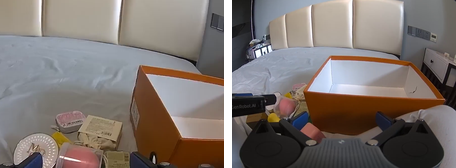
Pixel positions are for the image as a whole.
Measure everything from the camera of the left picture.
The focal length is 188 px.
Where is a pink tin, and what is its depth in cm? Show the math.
Position in the image: (70, 120)
Edge pixels: (56, 124), (84, 119)
Size in the image = √((84 − 56)² + (124 − 119)²) = 28 px
Physical size ≈ 5.7 cm
Depth = focal length × physical size ÷ size in the image = 188 × 5.7 ÷ 28 = 38.3 cm
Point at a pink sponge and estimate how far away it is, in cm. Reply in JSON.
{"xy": [79, 166], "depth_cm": 24.4}
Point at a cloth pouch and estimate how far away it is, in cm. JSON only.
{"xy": [96, 141], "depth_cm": 30.7}
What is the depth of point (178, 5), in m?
0.784
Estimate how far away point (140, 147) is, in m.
0.311
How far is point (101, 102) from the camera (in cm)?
46.0
